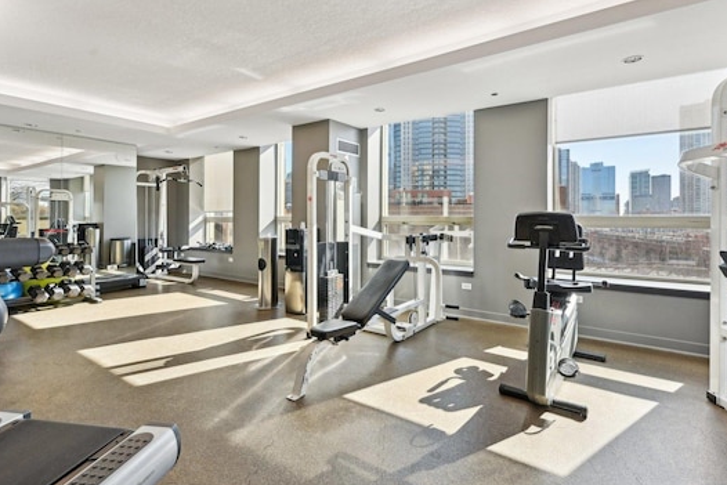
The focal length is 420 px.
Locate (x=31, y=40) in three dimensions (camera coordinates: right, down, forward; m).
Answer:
(-2.90, -1.76, 3.70)

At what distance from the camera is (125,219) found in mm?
7098

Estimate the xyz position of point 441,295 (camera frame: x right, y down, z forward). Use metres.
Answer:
(0.91, 0.61, 4.82)

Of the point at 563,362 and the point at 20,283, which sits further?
the point at 20,283

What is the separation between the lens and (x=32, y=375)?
321cm

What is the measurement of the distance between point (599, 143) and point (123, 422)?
4742 millimetres

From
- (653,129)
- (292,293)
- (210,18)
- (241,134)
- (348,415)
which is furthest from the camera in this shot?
(241,134)

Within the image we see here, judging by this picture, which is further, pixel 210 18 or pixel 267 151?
pixel 267 151

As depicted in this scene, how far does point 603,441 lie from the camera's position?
2.24 m

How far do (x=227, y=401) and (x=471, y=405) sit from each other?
159cm

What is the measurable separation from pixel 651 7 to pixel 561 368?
2381mm

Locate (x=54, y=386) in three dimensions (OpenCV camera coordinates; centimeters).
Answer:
(-218, 101, 300)

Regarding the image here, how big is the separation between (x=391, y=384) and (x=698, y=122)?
3.63 m

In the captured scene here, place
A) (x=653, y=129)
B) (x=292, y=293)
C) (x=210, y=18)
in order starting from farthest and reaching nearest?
(x=292, y=293)
(x=653, y=129)
(x=210, y=18)

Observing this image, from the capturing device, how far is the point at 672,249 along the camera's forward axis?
13.0 feet

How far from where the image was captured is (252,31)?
11.5 feet

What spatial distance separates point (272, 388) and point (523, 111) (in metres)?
3.79

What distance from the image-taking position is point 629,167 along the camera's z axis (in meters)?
4.12

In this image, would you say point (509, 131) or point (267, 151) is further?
point (267, 151)

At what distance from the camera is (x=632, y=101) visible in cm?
404

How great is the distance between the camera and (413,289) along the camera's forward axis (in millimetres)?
5593

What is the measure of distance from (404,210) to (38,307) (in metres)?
5.04

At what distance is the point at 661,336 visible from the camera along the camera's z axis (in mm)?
3803
